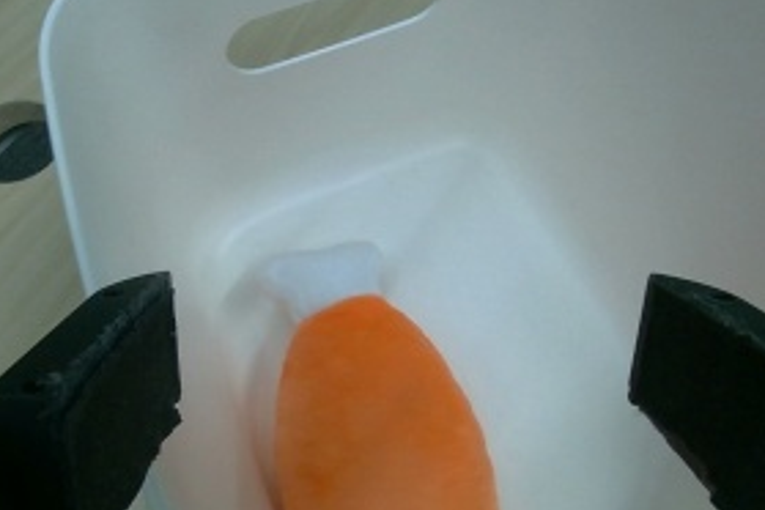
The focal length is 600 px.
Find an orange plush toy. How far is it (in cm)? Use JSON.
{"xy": [379, 448], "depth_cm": 19.9}
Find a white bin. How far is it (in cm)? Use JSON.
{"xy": [621, 122], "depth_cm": 23.2}
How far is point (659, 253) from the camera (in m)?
0.240
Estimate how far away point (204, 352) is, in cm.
24.7
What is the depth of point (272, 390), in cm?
25.1
